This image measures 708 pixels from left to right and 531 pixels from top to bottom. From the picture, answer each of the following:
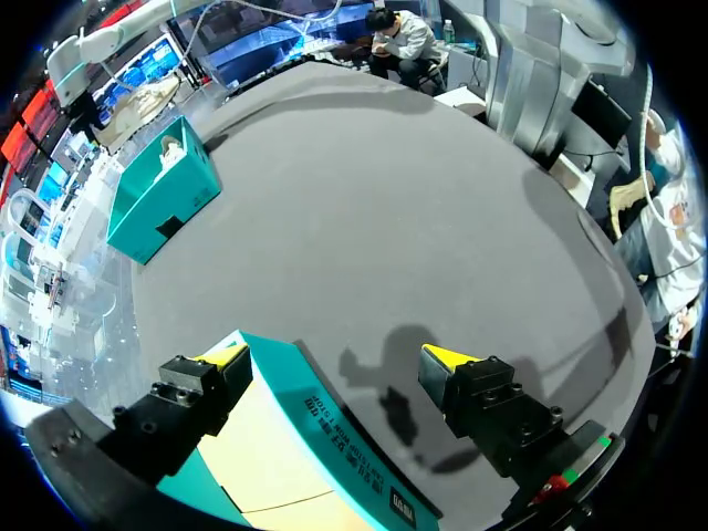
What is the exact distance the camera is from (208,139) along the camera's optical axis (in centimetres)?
62.0

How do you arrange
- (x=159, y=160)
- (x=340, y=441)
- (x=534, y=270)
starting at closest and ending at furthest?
1. (x=340, y=441)
2. (x=534, y=270)
3. (x=159, y=160)

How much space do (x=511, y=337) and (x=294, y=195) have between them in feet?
1.445

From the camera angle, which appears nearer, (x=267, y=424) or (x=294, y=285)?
(x=267, y=424)

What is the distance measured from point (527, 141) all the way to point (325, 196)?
0.773m

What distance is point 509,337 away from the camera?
0.861ft

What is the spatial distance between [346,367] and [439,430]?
15.9cm

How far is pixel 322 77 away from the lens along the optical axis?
65.7 cm

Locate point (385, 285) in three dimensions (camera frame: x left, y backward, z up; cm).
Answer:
(-5.5, -32.7, -3.0)

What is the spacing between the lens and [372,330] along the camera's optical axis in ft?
1.006

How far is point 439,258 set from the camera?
0.329 m

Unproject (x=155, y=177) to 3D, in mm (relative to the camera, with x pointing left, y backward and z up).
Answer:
(678, -580, 310)

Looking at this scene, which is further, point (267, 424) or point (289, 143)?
point (289, 143)

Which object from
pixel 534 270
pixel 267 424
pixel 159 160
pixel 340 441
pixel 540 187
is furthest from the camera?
pixel 159 160

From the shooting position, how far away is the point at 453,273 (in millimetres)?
316

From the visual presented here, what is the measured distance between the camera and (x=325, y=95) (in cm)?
58.1

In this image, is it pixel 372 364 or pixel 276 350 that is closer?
pixel 276 350

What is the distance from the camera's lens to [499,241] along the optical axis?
1.046 ft

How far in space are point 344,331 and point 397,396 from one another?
116 mm

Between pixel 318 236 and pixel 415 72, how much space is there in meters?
1.545

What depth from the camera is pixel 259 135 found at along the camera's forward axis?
21.52 inches

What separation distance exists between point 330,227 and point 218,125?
2.260 ft

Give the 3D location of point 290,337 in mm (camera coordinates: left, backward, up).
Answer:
(81, -321, -105)
